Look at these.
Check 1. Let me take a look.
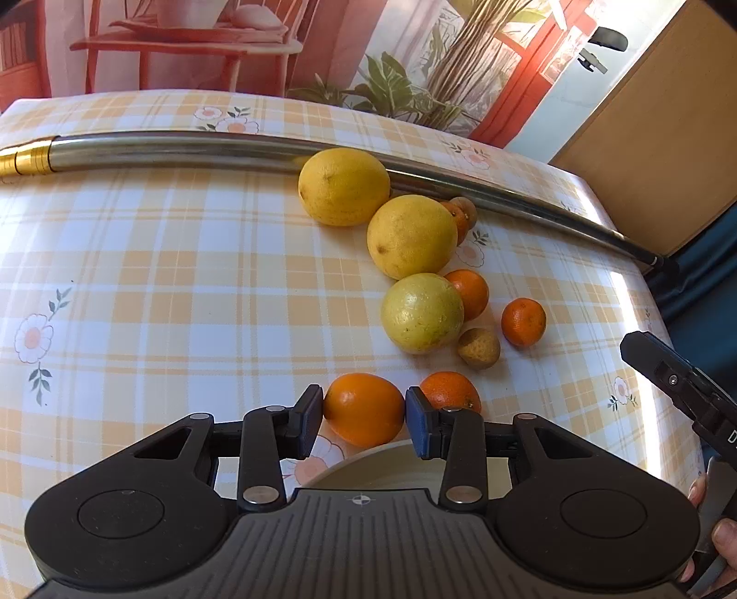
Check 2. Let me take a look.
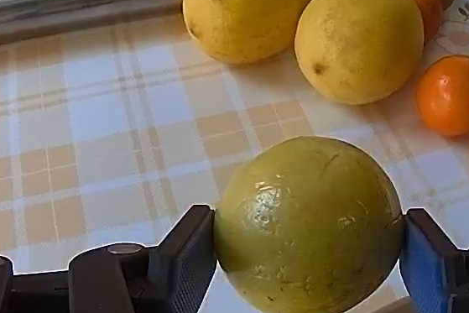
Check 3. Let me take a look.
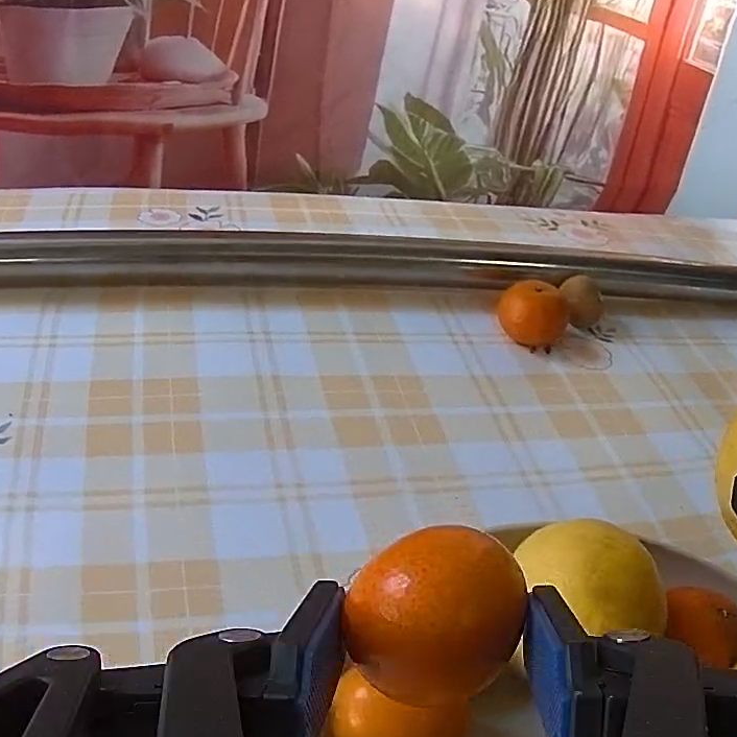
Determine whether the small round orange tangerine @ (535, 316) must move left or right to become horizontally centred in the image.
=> left
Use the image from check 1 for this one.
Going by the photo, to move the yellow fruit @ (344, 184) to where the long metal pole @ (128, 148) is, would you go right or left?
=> left
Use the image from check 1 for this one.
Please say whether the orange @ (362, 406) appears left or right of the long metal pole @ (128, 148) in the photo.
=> right
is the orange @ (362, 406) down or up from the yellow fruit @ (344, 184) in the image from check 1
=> down
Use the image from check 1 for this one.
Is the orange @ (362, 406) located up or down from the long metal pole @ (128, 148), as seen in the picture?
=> down
